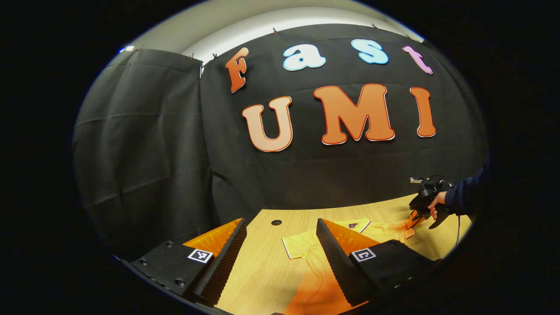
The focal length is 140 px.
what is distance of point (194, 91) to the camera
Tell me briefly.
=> Roughly 855 mm from the viewpoint.
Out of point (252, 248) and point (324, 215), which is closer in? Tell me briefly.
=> Point (252, 248) sits closer.
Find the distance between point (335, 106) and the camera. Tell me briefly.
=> Its depth is about 578 mm.
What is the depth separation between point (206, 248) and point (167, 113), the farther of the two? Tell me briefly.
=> by 571 mm
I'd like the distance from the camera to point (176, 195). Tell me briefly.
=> Looks like 612 mm.
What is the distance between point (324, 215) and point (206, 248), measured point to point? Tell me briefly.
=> Around 685 mm, point to point.
